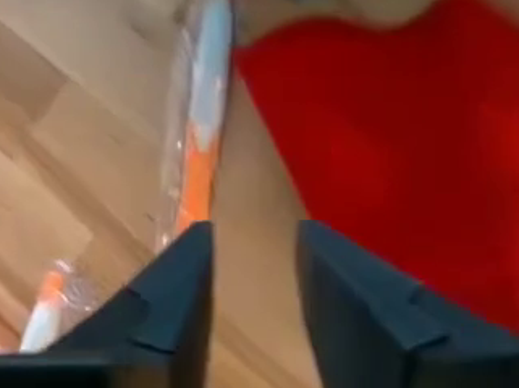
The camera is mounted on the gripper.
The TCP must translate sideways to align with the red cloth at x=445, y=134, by 6.5 cm to the right.
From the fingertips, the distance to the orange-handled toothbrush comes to 9.7 cm.
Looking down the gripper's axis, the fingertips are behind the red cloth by 6.6 cm.
